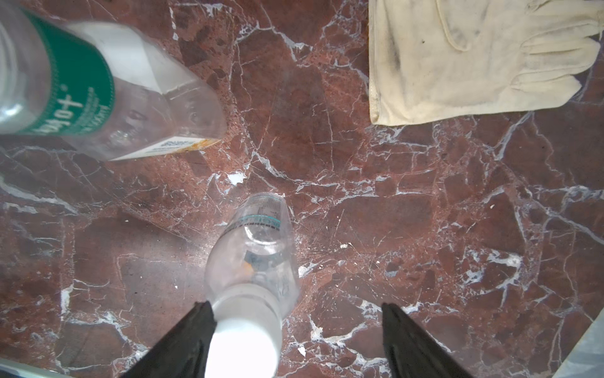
Looking at this photo, what's the depth of the white cap at (244, 352)? Answer in a sentence.
Answer:
It's roughly 9.7 centimeters from the lens.
Left or right of the claw is the white cap at (244, 352)? Tell me briefly.
Answer:
Left, no doubt.
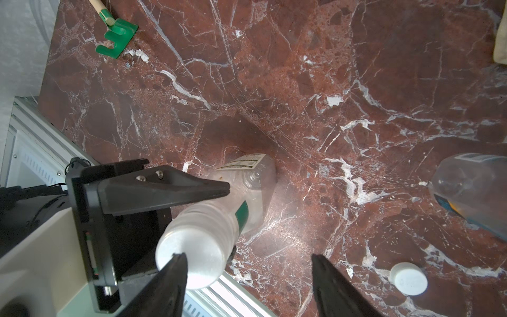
Looking at this photo, what's the depth of the white bottle cap at (407, 276)? Answer in a sentence.
Answer:
It's roughly 25.0 centimeters from the lens.
Left or right of the claw is the white bottle cap at (407, 276)? Tell me briefly.
Answer:
Right, no doubt.
